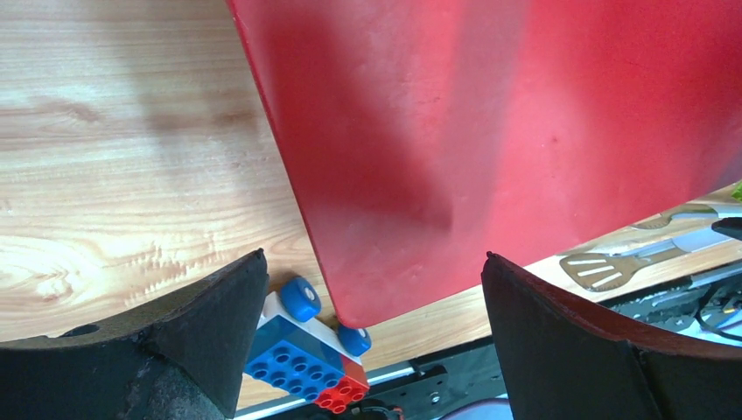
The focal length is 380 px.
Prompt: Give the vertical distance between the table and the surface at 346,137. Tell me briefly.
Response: Its height is 0.074 metres.

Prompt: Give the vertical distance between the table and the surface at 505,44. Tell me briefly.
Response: It's 0.071 metres up.

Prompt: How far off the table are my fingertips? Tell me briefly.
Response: The drop is 0.078 metres.

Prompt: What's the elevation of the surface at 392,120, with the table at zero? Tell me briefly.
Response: Its height is 0.074 metres.

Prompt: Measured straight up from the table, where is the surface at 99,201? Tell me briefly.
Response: It's 0.000 metres up.

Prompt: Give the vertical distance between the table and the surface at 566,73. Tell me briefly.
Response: Its height is 0.072 metres.

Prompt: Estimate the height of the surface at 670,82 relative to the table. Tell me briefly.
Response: Its height is 0.074 metres.

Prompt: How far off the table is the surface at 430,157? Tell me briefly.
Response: Its height is 0.075 metres.

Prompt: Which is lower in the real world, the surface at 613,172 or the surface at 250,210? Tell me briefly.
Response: It's the surface at 250,210.

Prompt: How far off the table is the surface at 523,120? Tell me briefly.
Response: Its height is 0.074 metres.

